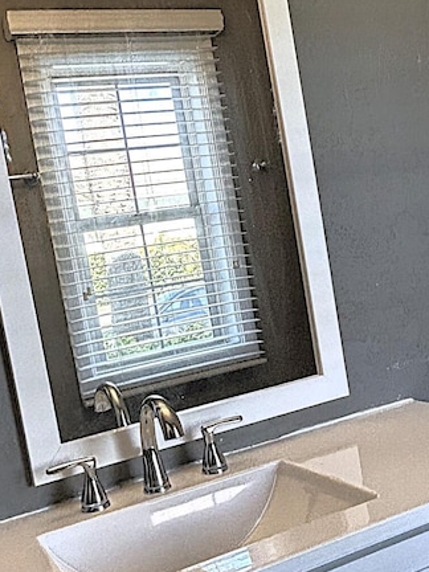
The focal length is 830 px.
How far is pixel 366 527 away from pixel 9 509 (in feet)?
1.99

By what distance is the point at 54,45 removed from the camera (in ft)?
4.63

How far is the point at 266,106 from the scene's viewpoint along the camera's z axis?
1.57 metres

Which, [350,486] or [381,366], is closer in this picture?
[350,486]

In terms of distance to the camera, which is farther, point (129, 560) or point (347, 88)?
point (347, 88)

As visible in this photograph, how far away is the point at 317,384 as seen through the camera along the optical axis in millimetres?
1595

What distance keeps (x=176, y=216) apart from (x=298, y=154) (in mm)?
273

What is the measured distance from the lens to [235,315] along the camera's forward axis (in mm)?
1542

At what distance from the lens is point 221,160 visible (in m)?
1.54

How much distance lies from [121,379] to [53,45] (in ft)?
1.88

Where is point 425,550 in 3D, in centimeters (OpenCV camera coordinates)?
(29, 37, 113)

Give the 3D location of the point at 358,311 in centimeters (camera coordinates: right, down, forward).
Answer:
(29, 5, 165)

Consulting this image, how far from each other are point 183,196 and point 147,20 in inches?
12.3

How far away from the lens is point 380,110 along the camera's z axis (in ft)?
5.49

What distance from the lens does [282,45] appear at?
1.57 m

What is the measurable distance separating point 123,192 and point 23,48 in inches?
11.2

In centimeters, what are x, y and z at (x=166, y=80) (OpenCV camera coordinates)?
(-9, -37, 149)

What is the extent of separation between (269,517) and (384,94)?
2.86 feet

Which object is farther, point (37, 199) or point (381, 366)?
point (381, 366)

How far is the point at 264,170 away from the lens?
61.7 inches

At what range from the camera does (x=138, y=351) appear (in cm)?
145
